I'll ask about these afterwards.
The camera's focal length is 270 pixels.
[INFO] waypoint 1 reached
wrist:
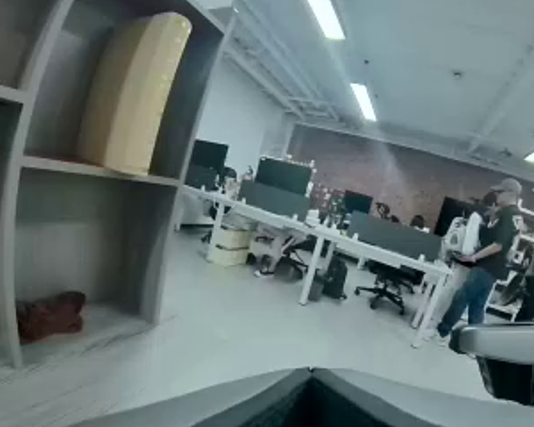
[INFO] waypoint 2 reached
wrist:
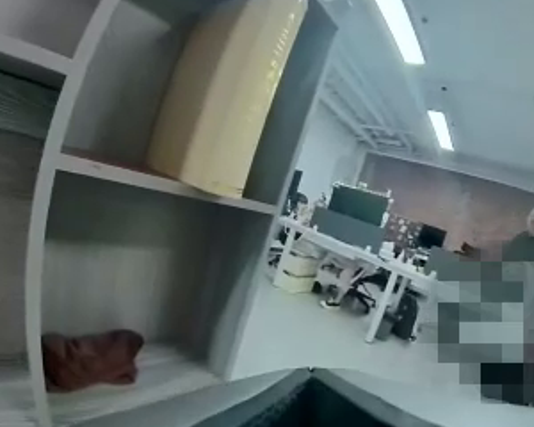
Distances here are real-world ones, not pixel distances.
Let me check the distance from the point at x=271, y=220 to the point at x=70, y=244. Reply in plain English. approx 0.26 metres
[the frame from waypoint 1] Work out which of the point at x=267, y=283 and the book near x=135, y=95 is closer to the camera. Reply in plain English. The book near x=135, y=95, it seems.
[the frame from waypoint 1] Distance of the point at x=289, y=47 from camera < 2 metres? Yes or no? No
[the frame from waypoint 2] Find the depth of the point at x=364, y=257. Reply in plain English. 2.28 metres, roughly.
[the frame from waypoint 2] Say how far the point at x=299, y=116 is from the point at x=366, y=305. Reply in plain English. Estimated: 3.23 metres.
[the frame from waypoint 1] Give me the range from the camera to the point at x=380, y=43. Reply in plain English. 2.57 metres, roughly.
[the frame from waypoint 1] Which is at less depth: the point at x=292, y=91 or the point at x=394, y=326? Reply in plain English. The point at x=394, y=326 is the nearer one.
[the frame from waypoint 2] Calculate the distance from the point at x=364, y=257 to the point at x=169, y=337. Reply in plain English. About 2.12 metres apart.
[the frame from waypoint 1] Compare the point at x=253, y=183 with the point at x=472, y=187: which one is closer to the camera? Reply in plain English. It looks like the point at x=253, y=183 is nearer.
